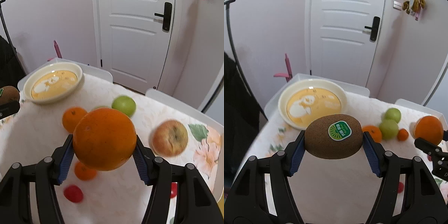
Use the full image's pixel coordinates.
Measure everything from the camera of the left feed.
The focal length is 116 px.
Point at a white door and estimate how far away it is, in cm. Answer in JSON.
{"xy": [136, 36], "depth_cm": 90.8}
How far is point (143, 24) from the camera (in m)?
0.78
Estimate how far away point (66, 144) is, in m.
0.09
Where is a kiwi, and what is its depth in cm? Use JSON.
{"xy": [8, 95], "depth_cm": 12.1}
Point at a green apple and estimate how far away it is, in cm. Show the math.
Pixel: (123, 105)
Edge pixels: (114, 99), (135, 110)
Size in the image = sqrt((135 - 114)**2 + (110 - 99)**2) = 24 px
Physical size ~ 4.9 cm
Distance = focal length * physical size / size in the image = 116 * 4.9 / 24 = 23.7 cm
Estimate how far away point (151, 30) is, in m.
0.78
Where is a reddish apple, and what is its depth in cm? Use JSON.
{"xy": [169, 137], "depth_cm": 15.6}
